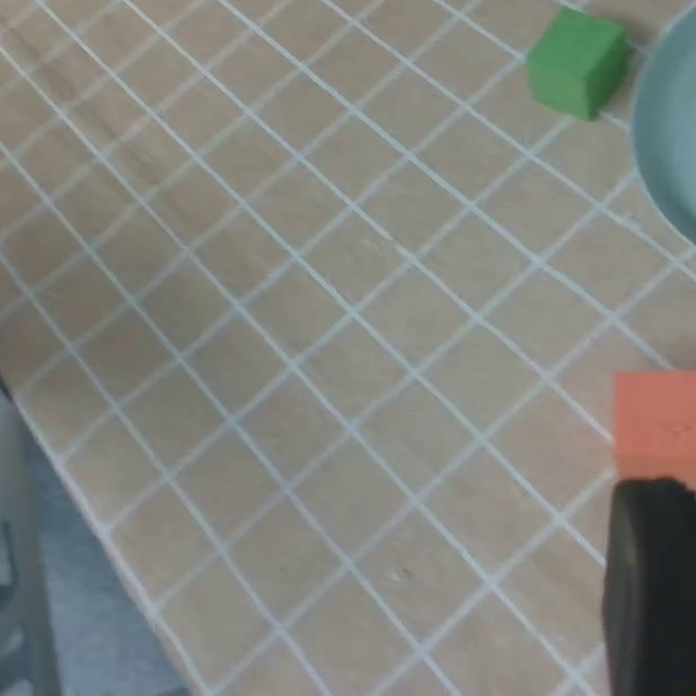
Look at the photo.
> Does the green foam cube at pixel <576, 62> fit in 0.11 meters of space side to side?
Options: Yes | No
Yes
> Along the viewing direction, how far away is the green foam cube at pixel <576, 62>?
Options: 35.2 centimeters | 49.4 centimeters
49.4 centimeters
